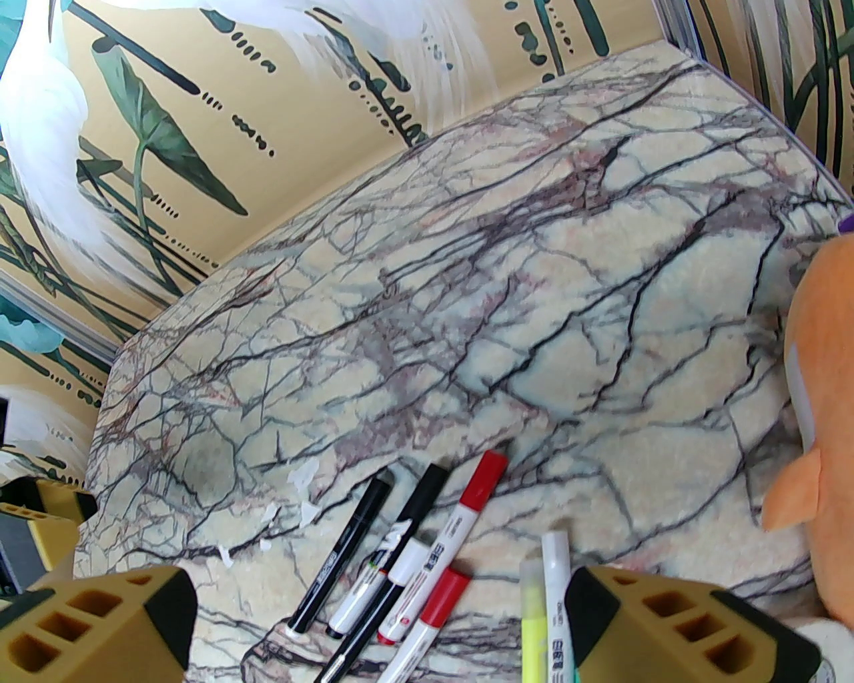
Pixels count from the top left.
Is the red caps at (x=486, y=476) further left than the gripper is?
No.
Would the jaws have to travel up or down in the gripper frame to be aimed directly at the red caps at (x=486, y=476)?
To aim directly at the red caps at (x=486, y=476), the end effector must shift, in its own frame, down.
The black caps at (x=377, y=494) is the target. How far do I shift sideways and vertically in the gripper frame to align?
To line the gripper up with the black caps at (x=377, y=494) in its own frame, it should move 8 millimeters left and 144 millimeters down.
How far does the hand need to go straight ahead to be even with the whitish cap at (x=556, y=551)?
I'd say 79 millimeters.
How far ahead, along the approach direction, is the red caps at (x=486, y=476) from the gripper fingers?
I'd say 136 millimeters.
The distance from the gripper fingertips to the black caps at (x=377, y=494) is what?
My estimate: 217 millimeters.
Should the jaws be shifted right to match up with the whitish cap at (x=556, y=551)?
Yes.
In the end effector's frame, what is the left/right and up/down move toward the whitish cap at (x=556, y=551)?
The gripper should go 90 millimeters right and 110 millimeters down.
